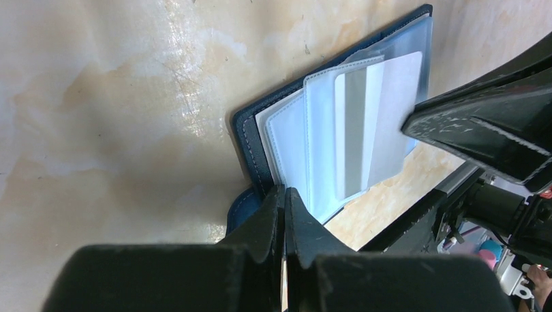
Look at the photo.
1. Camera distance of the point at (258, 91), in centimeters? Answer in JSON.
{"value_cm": 12.7}
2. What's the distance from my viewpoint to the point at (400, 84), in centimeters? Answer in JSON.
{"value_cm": 17.4}
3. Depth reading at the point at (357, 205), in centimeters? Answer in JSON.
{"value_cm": 22.5}
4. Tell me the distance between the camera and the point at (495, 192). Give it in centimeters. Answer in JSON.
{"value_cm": 39.9}
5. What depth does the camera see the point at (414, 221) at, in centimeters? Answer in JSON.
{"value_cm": 33.6}
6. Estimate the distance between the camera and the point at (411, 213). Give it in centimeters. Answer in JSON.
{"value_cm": 33.9}
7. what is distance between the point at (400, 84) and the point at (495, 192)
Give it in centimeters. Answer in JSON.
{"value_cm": 33.6}
